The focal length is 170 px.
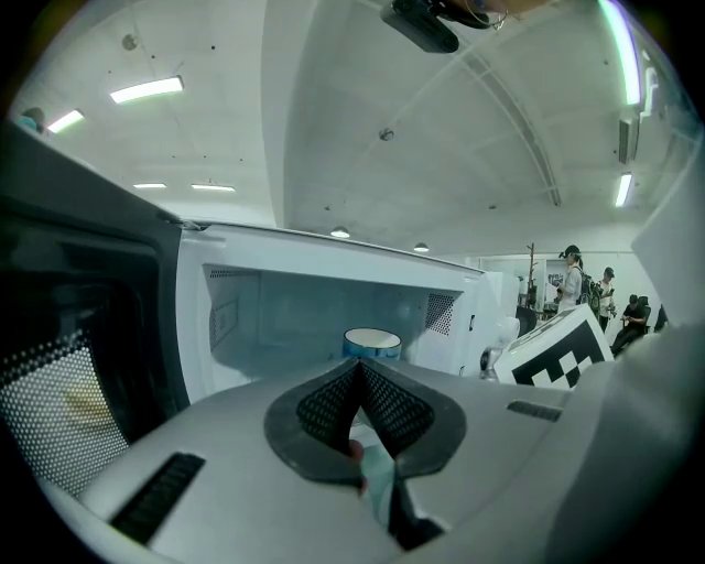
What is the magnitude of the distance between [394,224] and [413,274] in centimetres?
606.6

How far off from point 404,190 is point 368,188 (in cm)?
91.2

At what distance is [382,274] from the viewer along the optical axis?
0.486ft

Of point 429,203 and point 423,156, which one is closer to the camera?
point 423,156

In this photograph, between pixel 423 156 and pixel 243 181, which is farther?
pixel 243 181

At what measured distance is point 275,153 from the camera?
4.245ft

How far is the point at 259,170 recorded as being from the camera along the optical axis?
3.326 meters

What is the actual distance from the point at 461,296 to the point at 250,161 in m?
4.680

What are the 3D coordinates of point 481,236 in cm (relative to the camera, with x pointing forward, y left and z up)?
(427.8, -401.0, 130.6)

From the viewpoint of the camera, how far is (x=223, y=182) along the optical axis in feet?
10.852

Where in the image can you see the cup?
[370,344]

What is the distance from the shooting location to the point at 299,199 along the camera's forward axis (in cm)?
455.3

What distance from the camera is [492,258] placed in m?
4.844

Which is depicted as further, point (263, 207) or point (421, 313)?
point (263, 207)

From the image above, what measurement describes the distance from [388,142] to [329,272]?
3.360 m

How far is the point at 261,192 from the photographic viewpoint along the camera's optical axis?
154.31 inches

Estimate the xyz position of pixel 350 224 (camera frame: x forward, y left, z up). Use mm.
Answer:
(6008, 52, 2032)

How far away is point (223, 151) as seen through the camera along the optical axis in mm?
2550
